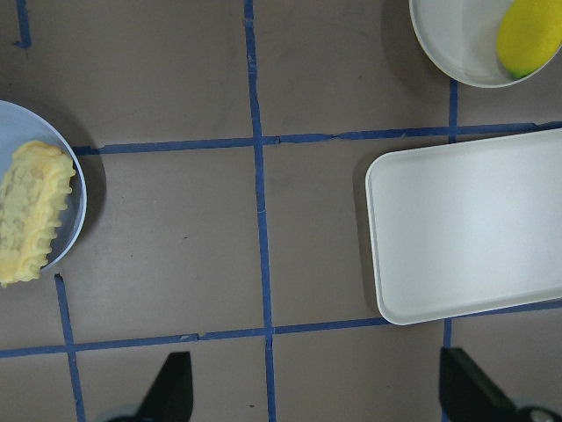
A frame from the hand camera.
Input: At what distance from the camera does the spot at <513, 226> appear? Measure in inches.
Output: 20.4 inches
Input: Find the bread and give the pixel.
Output: <31, 212>
Input: how far away is the spot at <219, 156> from the camera in this shot
Measure in inches.
Output: 18.7 inches
